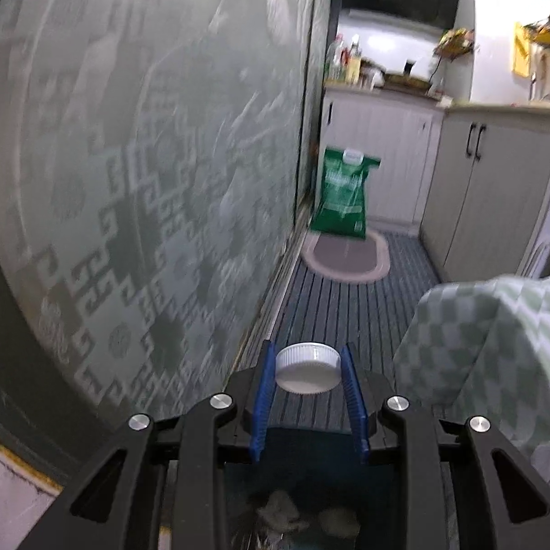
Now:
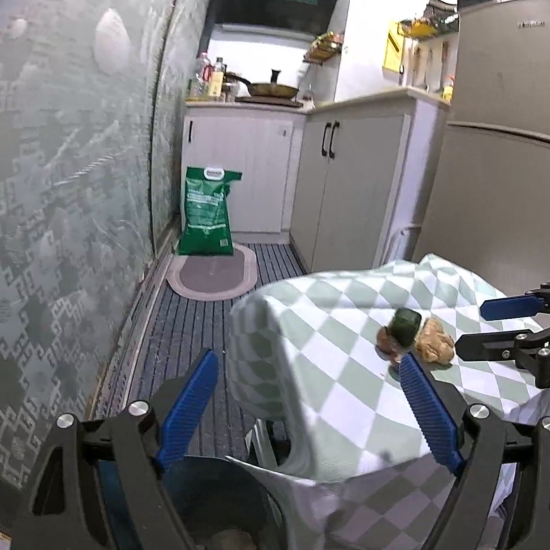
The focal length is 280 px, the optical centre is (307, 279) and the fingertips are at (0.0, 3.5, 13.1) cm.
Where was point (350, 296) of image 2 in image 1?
[548, 302]
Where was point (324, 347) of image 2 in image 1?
[547, 343]
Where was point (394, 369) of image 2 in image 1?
out of view
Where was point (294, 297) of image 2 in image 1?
[515, 297]
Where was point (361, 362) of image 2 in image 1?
out of view
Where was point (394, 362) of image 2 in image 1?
out of view
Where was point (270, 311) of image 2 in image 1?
[505, 307]
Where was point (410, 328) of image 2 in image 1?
out of view
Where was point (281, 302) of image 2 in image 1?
[512, 300]
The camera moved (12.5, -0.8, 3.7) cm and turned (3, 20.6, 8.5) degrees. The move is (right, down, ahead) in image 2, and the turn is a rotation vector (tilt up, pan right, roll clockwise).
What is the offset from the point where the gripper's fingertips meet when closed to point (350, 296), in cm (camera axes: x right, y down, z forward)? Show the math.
In image 1: (548, 302)
Lens distortion: too large to triangulate
Depth by eye ≈ 25.0 cm
Right of the camera = (x - centre x) · depth / focal length = (350 - 307) · 25.0 / 280 = 3.8 cm
Down from the camera = (y - centre y) · depth / focal length = (296 - 279) · 25.0 / 280 = 1.5 cm
From the fingertips = (right, down, depth) - fingertips = (3.8, 1.5, 25.0) - (0.0, 3.5, 13.1) = (3.8, -2.0, 11.9) cm
Between the fingers? no
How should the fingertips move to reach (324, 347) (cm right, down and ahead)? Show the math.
In image 1: (547, 343)
Lens distortion: too large to triangulate
Depth by eye ≈ 18.6 cm
Right of the camera = (x - centre x) · depth / focal length = (324 - 307) · 18.6 / 280 = 1.1 cm
Down from the camera = (y - centre y) · depth / focal length = (347 - 279) · 18.6 / 280 = 4.5 cm
From the fingertips = (right, down, depth) - fingertips = (1.1, 4.5, 18.6) - (0.0, 3.5, 13.1) = (1.1, 1.0, 5.5) cm
Between the fingers? no
